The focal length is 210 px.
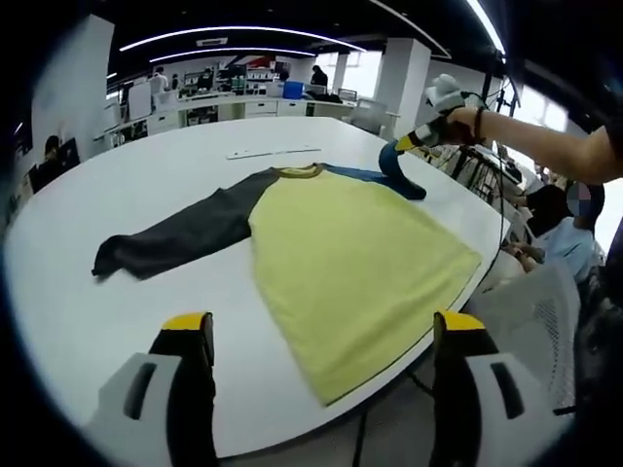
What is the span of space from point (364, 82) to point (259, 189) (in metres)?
6.039

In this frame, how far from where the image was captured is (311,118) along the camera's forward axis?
3.618ft

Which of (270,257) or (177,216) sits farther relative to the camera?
(177,216)

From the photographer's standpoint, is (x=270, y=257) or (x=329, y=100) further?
(x=329, y=100)

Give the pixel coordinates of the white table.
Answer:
(146, 174)

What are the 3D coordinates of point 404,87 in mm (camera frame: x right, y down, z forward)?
(1741, -2972, 3291)

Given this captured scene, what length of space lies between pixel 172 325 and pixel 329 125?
1088 millimetres

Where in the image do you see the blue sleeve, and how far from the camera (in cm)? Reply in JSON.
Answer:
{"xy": [394, 173], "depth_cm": 44.6}

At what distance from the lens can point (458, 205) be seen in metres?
0.486

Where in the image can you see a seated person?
(568, 229)

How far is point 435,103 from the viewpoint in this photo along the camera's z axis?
282mm

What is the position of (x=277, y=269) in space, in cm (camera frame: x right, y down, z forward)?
(-5.3, 5.0, 24.4)

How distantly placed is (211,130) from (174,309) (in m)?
0.815

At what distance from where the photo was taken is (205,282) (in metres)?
0.213

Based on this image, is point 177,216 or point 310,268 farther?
point 177,216

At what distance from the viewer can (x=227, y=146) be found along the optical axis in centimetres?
57.3

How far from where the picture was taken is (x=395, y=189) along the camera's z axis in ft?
1.505

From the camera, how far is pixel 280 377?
14.9cm

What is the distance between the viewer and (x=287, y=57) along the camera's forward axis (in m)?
5.034
